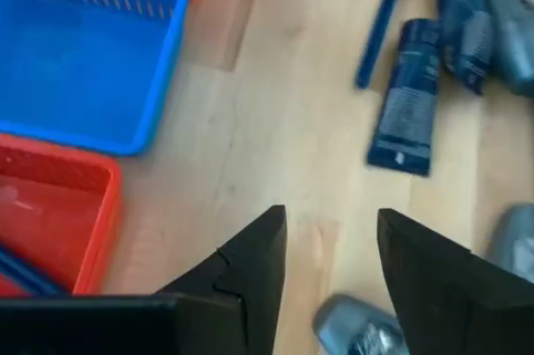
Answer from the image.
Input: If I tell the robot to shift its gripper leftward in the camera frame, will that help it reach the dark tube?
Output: No.
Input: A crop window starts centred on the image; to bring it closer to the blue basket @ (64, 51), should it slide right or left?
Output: Left.
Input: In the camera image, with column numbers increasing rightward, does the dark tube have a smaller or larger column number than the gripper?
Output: Larger.
